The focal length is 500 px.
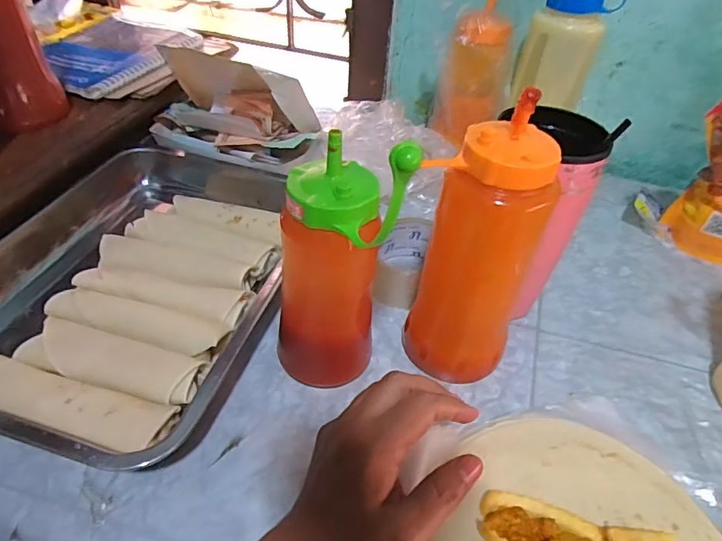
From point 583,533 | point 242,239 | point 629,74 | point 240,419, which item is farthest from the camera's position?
point 629,74

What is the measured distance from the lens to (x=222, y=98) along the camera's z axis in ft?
2.036

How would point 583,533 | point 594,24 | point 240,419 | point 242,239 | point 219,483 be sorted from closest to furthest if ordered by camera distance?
point 583,533, point 219,483, point 240,419, point 242,239, point 594,24

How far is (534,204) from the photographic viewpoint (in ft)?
1.044

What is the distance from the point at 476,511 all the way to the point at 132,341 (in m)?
0.285

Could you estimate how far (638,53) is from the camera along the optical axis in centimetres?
60.3

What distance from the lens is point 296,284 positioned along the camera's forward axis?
1.146ft

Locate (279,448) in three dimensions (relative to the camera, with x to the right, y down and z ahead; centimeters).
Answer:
(-6.0, 13.0, 36.3)

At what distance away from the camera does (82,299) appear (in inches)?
16.42

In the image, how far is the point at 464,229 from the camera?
33.3 cm

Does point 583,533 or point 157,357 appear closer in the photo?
point 583,533

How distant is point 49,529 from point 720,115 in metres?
0.622

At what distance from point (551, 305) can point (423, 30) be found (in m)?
0.403

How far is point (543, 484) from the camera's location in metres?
0.344

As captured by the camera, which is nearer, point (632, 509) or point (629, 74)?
point (632, 509)

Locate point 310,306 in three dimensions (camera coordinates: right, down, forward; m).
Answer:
(-0.036, 0.026, 0.358)

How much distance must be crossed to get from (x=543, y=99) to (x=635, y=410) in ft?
1.224

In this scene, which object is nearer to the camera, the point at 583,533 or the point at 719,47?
the point at 583,533

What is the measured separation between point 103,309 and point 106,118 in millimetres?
237

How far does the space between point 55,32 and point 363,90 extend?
0.419m

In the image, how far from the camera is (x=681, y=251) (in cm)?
56.9

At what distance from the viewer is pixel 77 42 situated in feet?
2.153

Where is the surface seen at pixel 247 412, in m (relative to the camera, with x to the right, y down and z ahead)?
(-0.088, 0.110, 0.385)
